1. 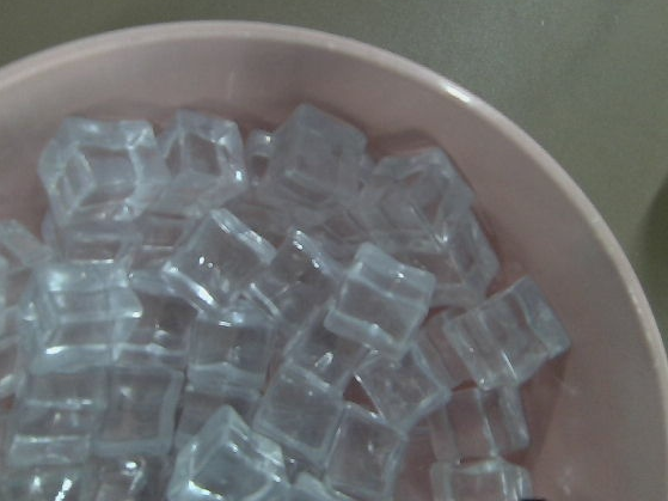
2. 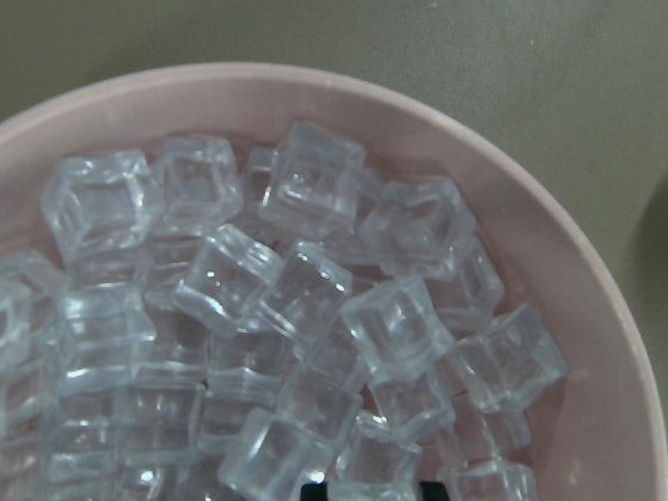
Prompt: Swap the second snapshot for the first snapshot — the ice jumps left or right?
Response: Left.

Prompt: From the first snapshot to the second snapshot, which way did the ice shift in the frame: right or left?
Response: Right.

